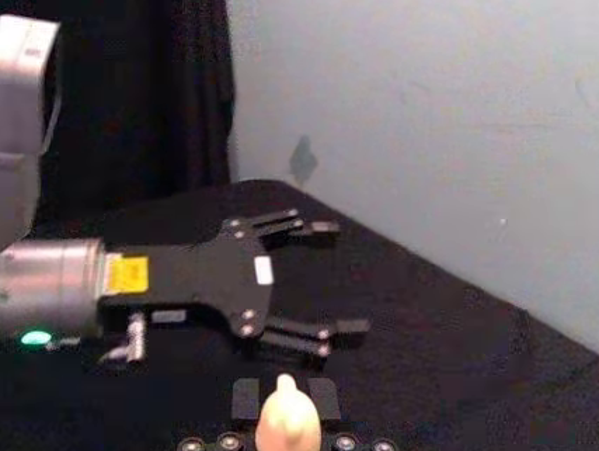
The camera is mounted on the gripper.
[request] What depth does the camera see the point at <410, 13> at? Roughly is fine.
[reply] 55 cm.
[request] Say how far the point at <459, 274> is from the point at <46, 204>. Roughly is fine.
[reply] 63 cm.
[request] How far does the point at <227, 65> lie from the point of view of this shot? Roughly is fine.
[reply] 89 cm.
[request] in the picture how much farther away the point at <46, 204> is than the point at <459, 274>
Roughly is fine.
[reply] 26 cm.
[request] How far does the point at <219, 155> lie from the point of view of this shot? Roughly is fine.
[reply] 95 cm.
[request] Say the depth of the point at <469, 61>. Roughly is fine.
[reply] 51 cm.
[request] Determine the distance from the point at <410, 13> to the point at <20, 215>. Roughly is fine.
[reply] 44 cm.
[request] What is the direct line distance between the point at <227, 65> and the point at <469, 61>? Roughly is fine.
[reply] 48 cm.
